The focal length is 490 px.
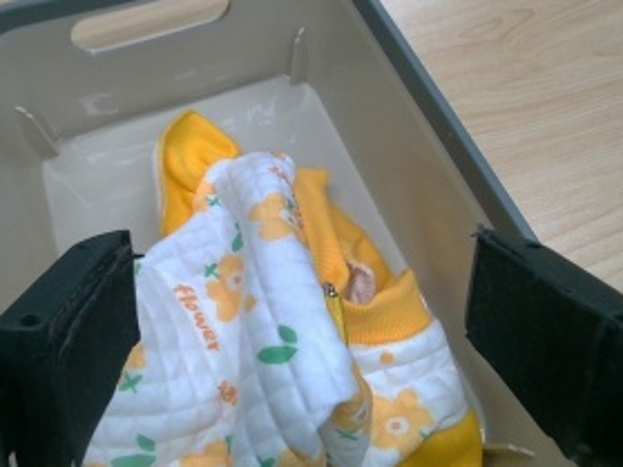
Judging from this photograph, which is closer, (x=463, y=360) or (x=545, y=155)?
(x=463, y=360)

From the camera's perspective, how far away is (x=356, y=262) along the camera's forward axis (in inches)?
9.21

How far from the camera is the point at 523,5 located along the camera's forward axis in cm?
36.1

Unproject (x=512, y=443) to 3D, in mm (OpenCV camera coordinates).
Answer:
(80, 84, 204)

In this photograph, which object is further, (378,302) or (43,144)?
(43,144)

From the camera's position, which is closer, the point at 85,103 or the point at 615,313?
the point at 615,313

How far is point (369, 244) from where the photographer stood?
0.840 ft

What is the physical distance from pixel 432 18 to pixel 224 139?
19.0 centimetres

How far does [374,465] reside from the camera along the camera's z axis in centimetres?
19.4

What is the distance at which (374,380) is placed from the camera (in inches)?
8.51

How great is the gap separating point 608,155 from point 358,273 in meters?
0.186

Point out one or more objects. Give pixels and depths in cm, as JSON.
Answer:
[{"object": "grey plastic basket", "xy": [436, 141], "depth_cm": 21.0}, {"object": "crumpled garment", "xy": [271, 334], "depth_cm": 15.7}]

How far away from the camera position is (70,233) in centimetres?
25.5

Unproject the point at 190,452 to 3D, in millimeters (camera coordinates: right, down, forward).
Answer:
(-44, 80, 173)

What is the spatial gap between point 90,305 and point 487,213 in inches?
6.28

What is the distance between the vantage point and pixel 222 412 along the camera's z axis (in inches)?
7.05

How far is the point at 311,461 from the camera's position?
5.63 inches

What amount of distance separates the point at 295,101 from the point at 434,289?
14.3 centimetres
